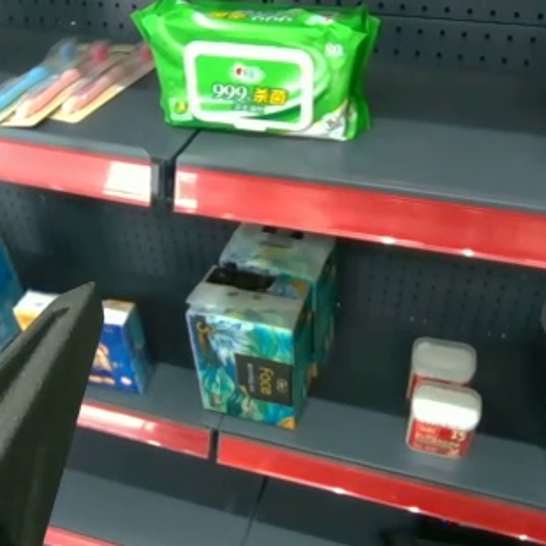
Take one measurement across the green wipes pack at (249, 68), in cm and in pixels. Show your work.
Physical size ≈ 18.6 cm
Opposite edges: (155, 65), (363, 73)
Size in pixels = √((363 - 155)² + (73 - 65)²) = 208 px
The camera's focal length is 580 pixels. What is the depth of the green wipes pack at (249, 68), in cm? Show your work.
Distance from the camera = focal length · physical size / size in pixels = 580 · 18.6 / 208 = 51.9 cm
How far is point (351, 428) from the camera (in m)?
0.78
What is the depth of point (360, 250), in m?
0.85
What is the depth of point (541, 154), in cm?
51.8
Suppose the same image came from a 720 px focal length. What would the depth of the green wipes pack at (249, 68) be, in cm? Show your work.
Distance from the camera = focal length · physical size / size in pixels = 720 · 18.6 / 208 = 64.4 cm
